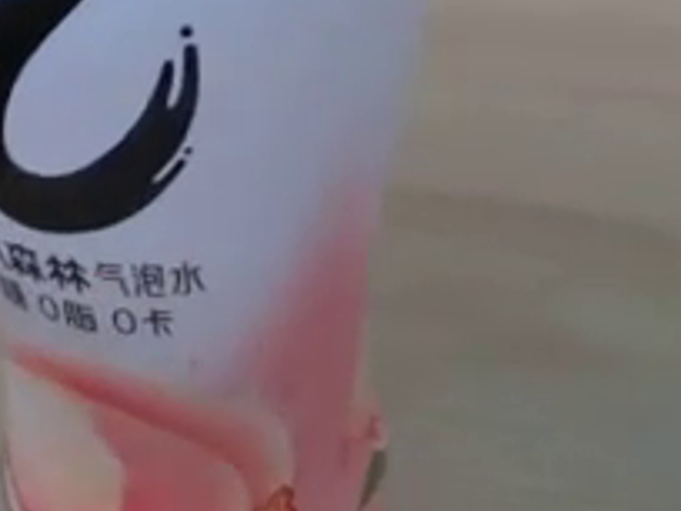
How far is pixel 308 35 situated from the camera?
0.103 metres

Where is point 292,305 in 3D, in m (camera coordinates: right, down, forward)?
(-0.006, 0.006, 0.126)

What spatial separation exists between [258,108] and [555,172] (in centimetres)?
23.4

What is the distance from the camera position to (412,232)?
30.4cm

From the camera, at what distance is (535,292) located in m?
0.287

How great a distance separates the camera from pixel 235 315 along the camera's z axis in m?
0.122

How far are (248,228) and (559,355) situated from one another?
0.170 m

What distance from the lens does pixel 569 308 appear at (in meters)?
0.283

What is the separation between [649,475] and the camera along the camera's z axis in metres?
0.242

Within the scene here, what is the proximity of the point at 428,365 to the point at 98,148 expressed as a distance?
6.76 inches

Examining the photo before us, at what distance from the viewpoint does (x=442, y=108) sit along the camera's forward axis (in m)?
0.353

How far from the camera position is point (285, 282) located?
0.122m

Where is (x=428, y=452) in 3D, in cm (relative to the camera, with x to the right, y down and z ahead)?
(1.9, 4.4, 24.3)

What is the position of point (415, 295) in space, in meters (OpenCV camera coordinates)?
(0.018, 0.011, 0.284)

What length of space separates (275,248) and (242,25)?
28 mm

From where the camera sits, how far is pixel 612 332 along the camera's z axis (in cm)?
27.7
